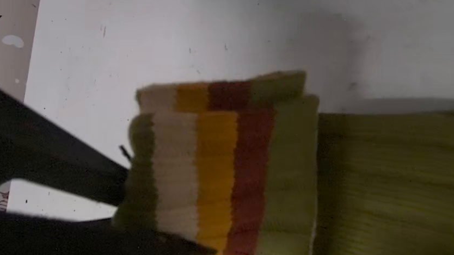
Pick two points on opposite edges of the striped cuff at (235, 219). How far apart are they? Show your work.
Real size ≈ 5.8 cm
Opposite edges: (116, 211), (314, 225)
Size in the image = √((314 - 116)² + (225 - 211)²) = 198 px
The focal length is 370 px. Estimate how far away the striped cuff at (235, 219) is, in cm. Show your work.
Distance from the camera = focal length · real size / size in the image = 370 · 5.8 / 198 = 10.8 cm
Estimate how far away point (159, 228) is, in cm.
10.2
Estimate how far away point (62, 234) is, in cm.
7.2
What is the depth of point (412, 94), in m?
0.13
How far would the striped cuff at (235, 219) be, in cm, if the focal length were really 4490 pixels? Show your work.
Distance from the camera = focal length · real size / size in the image = 4490 · 5.8 / 198 = 131.5 cm
